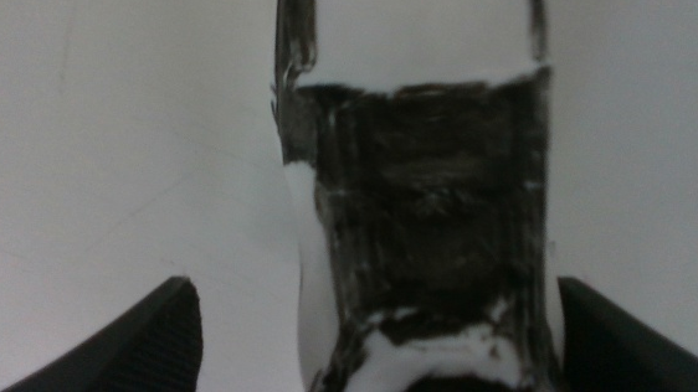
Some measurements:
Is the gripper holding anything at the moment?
Nothing clearly; a black-and-white object is between its fingers
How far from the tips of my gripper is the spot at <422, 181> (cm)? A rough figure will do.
The fingertips are 5cm from the spot at <422, 181>.
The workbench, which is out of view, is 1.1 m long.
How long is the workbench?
The workbench is 1.1 m long.
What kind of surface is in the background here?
A plain, pale grey surface
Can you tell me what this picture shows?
A blurry close-up shows a white object with rough black markings, in front of a pale grey surface, with dark gripper fingertips at the lower left and right.
